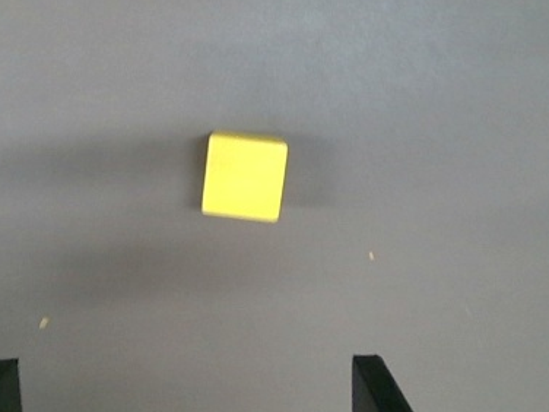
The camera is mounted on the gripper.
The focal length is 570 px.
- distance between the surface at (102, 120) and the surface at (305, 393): 25 centimeters
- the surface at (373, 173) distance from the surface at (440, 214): 6 centimeters
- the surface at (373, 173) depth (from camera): 41 centimeters
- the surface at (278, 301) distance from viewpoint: 42 centimeters
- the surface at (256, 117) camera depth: 40 centimeters
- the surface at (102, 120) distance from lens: 39 centimeters
